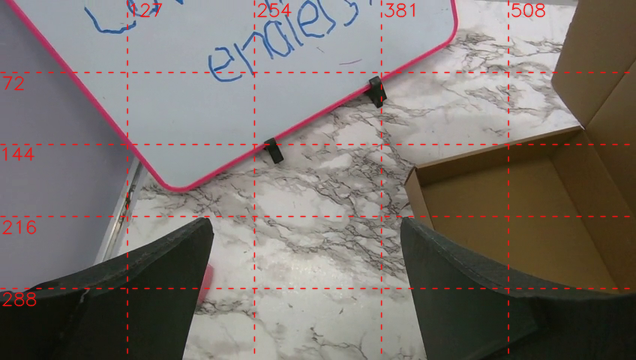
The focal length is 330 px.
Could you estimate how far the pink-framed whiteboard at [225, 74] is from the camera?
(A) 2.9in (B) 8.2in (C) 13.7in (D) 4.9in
C
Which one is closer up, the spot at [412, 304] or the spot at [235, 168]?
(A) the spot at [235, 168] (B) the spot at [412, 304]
B
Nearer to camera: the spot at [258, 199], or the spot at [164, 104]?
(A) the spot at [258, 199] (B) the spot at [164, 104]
B
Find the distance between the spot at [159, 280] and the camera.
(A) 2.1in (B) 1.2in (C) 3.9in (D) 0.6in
C
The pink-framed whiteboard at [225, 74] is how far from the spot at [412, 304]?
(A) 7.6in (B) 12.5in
B
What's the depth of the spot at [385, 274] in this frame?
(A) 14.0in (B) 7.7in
A
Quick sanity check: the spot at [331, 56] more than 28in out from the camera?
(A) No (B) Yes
A
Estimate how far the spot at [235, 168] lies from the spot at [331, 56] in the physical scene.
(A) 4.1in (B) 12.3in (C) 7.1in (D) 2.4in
C
